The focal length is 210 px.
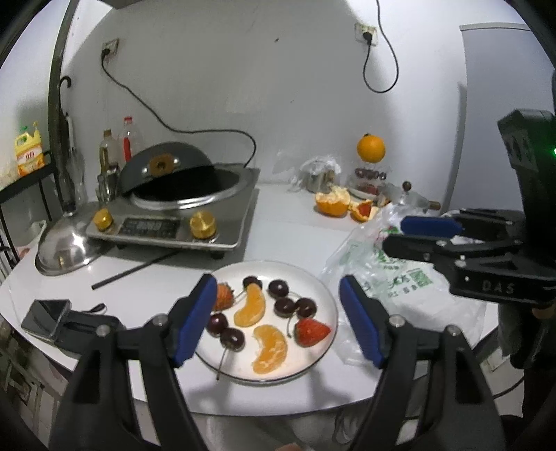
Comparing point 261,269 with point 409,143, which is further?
point 409,143

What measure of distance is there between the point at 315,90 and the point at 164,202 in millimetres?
601

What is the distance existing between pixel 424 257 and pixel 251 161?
0.676 m

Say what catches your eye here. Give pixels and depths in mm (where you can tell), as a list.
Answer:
- steel lid (62, 250)
- whole orange (371, 149): 580 mm
- black case (48, 314)
- black stick (136, 269): 317 mm
- white plate (325, 298): 258 mm
- steel cooker (173, 226): 320 mm

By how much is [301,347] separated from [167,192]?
1.233ft

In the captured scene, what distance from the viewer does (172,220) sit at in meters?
0.330

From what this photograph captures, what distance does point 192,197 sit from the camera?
1.230ft

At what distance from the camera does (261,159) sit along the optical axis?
28.38 inches

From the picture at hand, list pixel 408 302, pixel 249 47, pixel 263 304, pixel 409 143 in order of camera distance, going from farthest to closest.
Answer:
pixel 409 143 > pixel 249 47 > pixel 408 302 > pixel 263 304

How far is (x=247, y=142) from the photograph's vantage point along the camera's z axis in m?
0.685

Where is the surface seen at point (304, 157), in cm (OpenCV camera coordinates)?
(10.1, -23.8, 72.8)

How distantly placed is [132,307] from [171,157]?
22.4cm

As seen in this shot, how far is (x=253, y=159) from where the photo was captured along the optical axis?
717 mm

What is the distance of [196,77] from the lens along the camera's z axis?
559 millimetres

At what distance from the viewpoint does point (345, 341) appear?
22.3cm

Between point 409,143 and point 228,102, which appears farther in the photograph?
point 409,143

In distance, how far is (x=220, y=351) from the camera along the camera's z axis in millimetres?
200

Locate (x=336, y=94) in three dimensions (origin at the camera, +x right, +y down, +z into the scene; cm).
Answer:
(21.1, -45.6, 62.7)
